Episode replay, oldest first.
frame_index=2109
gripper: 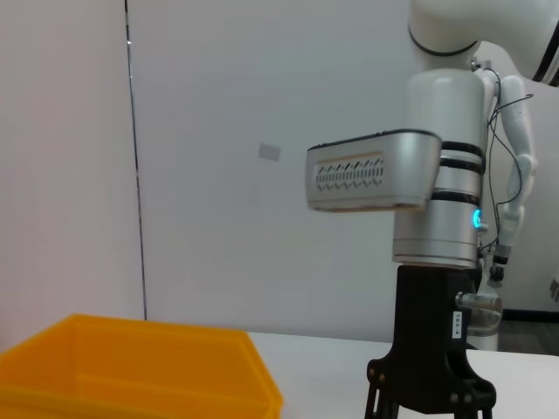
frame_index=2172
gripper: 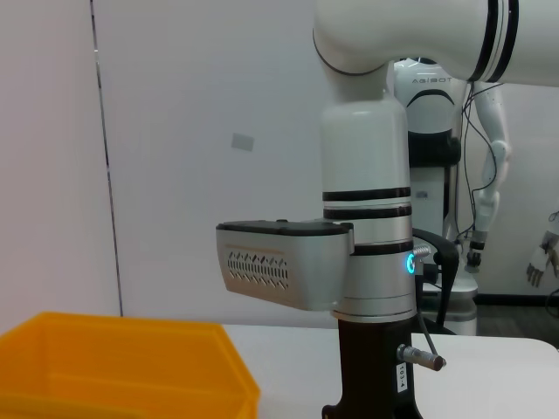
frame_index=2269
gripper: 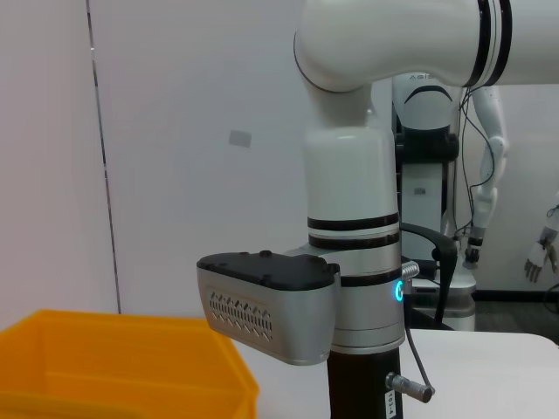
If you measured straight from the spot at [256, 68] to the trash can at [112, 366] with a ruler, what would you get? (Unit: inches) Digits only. 16.0
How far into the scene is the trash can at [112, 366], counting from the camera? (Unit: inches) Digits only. 19.2
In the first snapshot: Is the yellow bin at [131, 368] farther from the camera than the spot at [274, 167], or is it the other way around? spot at [274, 167]
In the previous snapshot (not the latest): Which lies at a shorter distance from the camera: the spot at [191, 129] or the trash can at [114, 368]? trash can at [114, 368]
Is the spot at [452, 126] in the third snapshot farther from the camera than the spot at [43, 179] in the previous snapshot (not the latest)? Yes
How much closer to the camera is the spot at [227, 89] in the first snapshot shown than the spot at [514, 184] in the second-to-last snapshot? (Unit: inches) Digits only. 74.3
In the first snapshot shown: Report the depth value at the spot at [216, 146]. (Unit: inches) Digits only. 29.2
